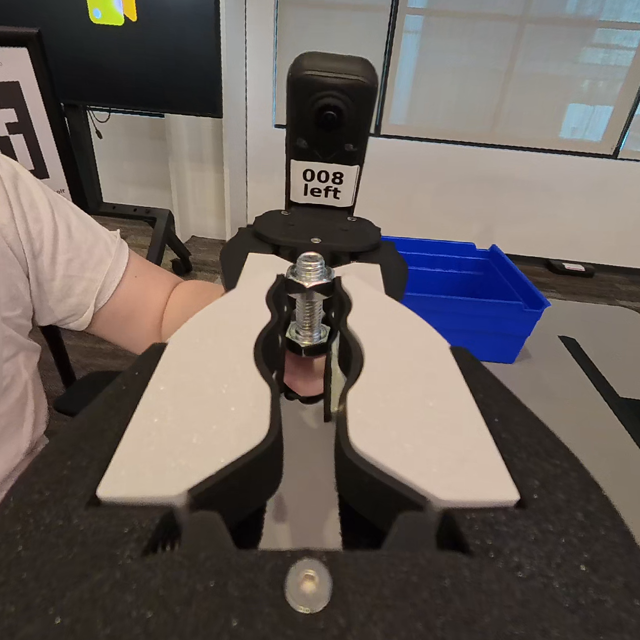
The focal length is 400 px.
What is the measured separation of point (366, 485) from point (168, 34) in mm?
1726

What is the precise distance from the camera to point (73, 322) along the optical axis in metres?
0.414

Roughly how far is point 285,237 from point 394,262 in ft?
0.192

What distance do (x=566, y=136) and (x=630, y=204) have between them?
0.648 metres

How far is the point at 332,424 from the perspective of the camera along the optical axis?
444 millimetres

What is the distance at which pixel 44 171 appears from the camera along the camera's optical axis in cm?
67.3

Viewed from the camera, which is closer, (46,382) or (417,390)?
(417,390)

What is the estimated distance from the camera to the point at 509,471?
2.68 inches

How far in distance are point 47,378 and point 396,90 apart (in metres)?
2.532

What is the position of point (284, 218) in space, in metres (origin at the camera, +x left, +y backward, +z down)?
(0.021, -0.230, -0.059)

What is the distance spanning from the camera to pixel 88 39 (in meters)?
1.363

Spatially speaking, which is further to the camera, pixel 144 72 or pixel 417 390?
pixel 144 72

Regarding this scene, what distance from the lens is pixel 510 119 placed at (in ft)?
8.475

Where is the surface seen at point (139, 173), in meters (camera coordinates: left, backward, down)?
(1.312, -2.829, -1.061)

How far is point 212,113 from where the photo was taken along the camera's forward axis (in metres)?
1.473

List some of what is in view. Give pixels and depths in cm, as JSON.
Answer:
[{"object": "nut", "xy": [307, 286], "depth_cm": 13.2}]

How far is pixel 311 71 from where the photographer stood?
185 mm

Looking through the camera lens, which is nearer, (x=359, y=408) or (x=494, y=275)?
(x=359, y=408)
